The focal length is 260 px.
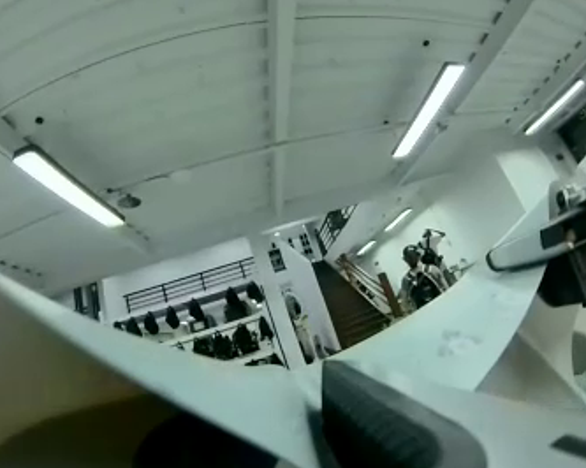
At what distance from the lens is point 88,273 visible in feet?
11.39

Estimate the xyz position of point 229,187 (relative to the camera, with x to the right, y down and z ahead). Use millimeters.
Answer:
(-738, -544, 3016)

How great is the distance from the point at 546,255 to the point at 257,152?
235.0cm

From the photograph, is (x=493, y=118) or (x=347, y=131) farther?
(x=493, y=118)

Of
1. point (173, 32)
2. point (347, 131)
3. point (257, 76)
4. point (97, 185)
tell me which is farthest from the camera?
point (347, 131)

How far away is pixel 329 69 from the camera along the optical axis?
1.87 meters

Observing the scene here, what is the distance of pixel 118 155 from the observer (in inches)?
77.10

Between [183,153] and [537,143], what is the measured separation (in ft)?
18.41

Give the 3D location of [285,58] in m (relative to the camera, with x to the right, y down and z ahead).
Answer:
(-0.050, -1.096, 1.482)

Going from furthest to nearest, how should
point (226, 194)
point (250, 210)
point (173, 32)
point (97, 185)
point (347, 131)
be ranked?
point (250, 210)
point (226, 194)
point (347, 131)
point (97, 185)
point (173, 32)

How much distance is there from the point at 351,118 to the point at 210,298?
2.48 m

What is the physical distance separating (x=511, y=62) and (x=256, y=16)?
2.83m

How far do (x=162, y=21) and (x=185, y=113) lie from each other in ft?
2.42

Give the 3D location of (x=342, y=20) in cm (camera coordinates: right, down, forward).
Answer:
(32.0, -143.9, 147.8)

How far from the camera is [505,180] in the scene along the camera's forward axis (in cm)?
328.8

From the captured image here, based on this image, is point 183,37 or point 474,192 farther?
point 474,192

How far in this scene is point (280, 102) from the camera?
1831 millimetres

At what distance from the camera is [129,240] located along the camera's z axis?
9.716 feet

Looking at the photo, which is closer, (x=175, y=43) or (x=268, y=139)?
(x=175, y=43)

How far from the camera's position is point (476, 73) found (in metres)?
2.05

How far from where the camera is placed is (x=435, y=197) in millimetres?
4850

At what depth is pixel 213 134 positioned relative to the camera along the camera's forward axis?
2.16 meters

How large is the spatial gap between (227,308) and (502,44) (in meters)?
3.85
